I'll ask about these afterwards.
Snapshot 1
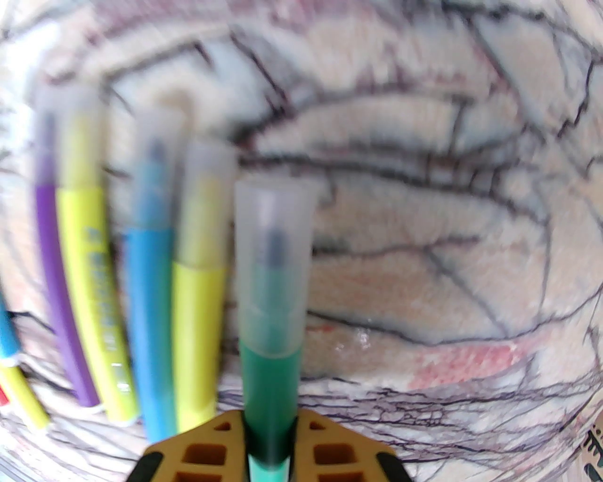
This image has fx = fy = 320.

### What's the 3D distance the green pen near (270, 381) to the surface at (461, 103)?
approx. 10.6 centimetres

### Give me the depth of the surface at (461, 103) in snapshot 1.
approx. 8.6 centimetres

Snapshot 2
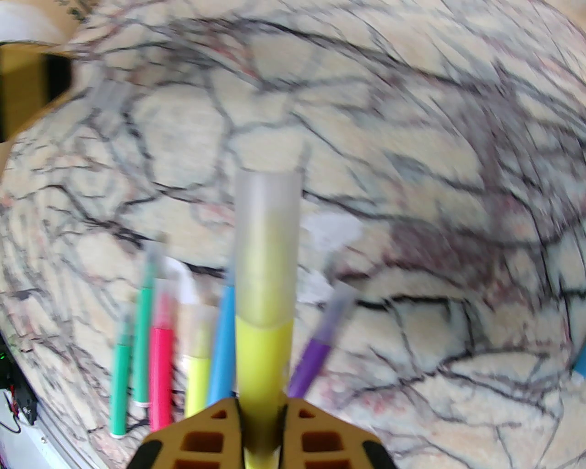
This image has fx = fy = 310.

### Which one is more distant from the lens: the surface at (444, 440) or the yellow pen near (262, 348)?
the surface at (444, 440)

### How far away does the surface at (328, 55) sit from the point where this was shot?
approx. 20.4 centimetres

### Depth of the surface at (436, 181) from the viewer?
approx. 16.4 centimetres

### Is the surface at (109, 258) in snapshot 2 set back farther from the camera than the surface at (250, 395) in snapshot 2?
yes

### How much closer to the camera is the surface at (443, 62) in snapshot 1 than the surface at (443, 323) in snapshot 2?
6.7 centimetres

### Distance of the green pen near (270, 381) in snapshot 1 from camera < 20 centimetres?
yes

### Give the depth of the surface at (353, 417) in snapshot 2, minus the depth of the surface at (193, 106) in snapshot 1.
6.7 centimetres

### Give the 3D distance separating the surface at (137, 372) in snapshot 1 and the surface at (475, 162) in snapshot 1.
approx. 14.1 centimetres

